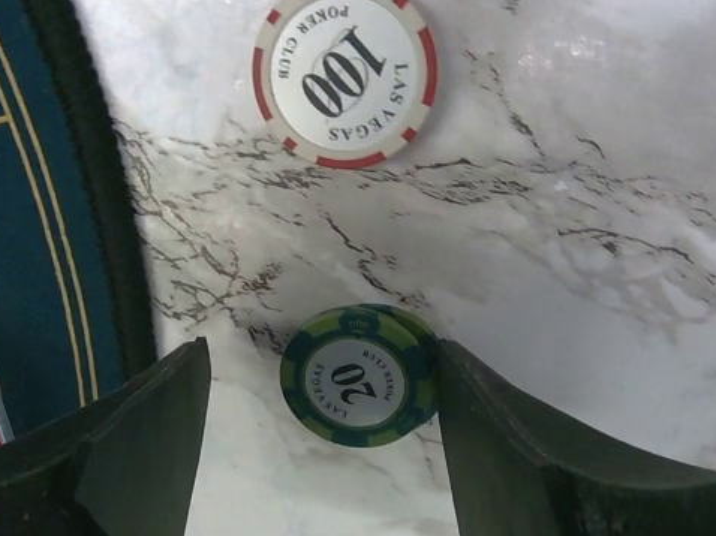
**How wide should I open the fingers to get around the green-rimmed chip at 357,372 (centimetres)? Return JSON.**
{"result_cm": 3.9}

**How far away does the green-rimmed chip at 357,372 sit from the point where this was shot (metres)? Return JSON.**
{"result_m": 0.151}

